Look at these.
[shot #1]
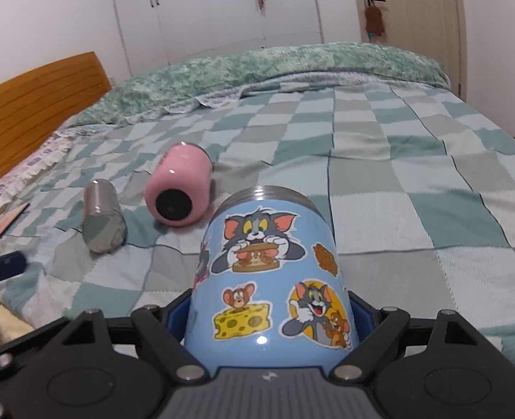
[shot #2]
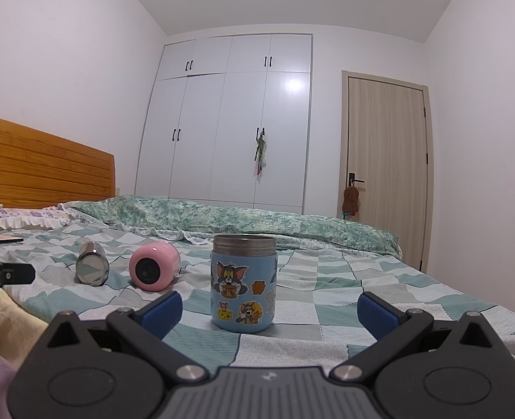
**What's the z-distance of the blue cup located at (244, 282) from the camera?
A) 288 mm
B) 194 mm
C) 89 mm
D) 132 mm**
A

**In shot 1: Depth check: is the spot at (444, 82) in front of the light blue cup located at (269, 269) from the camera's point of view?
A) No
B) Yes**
A

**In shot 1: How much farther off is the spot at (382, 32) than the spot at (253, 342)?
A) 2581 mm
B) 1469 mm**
B

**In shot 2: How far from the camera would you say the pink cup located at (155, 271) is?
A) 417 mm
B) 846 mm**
A

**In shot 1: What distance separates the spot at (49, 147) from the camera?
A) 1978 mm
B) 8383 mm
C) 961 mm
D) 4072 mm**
C

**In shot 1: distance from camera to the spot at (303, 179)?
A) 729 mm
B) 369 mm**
B

